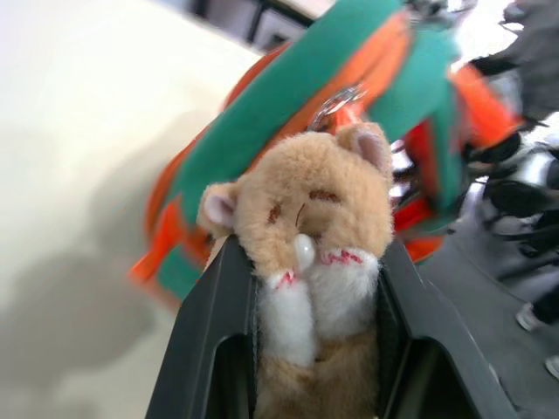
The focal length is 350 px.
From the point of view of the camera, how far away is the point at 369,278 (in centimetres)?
6.7

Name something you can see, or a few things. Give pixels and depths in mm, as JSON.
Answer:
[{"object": "plush toy", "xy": [306, 209], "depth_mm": 75}]

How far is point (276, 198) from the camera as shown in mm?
76

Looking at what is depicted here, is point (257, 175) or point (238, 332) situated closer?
point (238, 332)

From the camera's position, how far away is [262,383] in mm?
67

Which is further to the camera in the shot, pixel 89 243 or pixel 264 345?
pixel 89 243

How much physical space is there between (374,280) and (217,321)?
0.031m

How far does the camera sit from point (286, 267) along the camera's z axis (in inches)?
2.74

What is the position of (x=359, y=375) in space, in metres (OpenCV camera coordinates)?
(0.015, 0.032, 0.065)

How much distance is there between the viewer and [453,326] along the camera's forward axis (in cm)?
5.9

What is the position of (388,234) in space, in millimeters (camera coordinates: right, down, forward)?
(23, 5, 73)

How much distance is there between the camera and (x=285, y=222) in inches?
2.98

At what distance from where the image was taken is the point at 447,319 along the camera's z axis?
0.195ft

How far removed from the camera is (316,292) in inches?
2.72

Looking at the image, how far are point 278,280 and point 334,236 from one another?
0.047ft

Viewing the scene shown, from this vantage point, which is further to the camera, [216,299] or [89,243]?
[89,243]

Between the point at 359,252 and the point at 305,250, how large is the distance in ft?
0.036

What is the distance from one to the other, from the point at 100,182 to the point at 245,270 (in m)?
0.281
